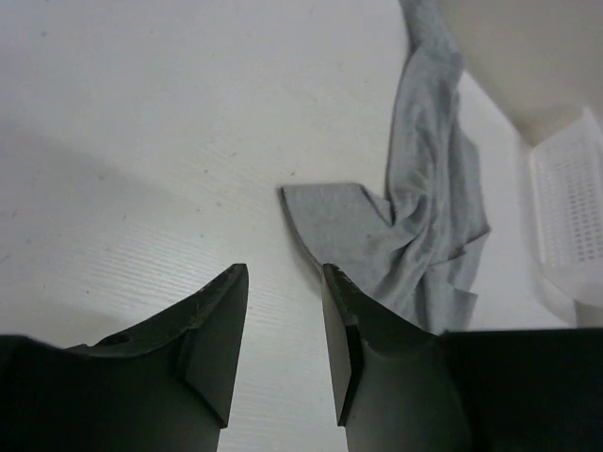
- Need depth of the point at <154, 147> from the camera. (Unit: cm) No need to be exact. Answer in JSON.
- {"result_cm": 23}
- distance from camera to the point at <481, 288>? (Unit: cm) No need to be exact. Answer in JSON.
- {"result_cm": 47}
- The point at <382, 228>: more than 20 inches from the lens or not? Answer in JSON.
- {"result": false}
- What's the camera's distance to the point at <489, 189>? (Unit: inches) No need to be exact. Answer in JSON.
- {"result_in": 22}
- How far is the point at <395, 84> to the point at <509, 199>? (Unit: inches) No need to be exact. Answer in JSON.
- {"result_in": 12}
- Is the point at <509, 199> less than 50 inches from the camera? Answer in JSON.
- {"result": true}
